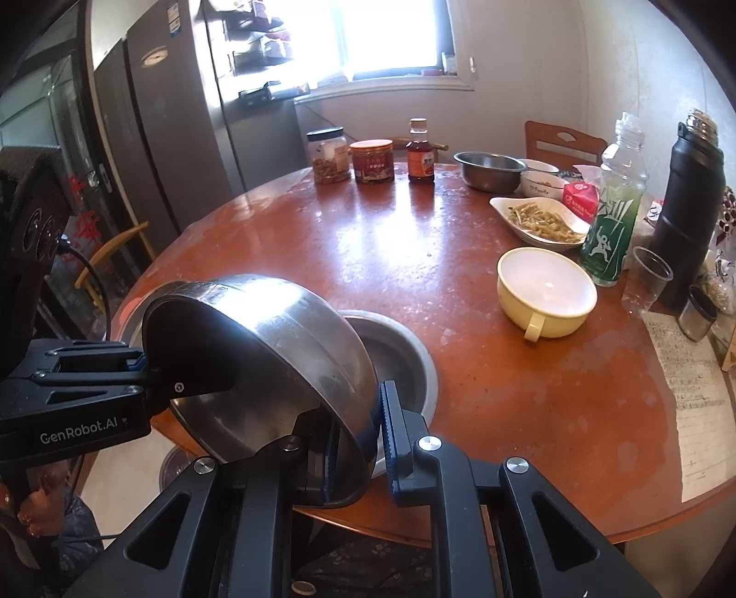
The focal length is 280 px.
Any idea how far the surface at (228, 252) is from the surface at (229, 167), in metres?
0.703 metres
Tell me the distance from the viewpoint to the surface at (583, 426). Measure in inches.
6.7 inches
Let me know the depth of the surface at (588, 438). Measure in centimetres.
16.1 centimetres
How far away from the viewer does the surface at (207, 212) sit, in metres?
1.053 metres
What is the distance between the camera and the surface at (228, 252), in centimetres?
45.2 centimetres
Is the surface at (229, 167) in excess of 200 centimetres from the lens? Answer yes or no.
no
